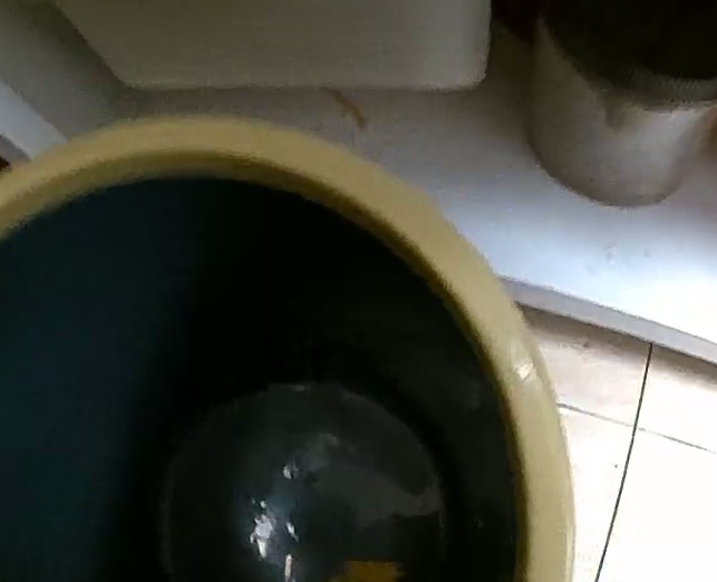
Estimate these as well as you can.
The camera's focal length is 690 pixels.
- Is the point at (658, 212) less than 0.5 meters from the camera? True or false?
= True
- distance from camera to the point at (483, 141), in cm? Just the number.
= 33.1
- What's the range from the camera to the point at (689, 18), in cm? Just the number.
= 20.4
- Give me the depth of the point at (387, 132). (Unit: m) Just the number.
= 0.337
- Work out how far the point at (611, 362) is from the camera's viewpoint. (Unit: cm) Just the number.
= 39.5
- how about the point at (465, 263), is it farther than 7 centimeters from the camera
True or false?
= True
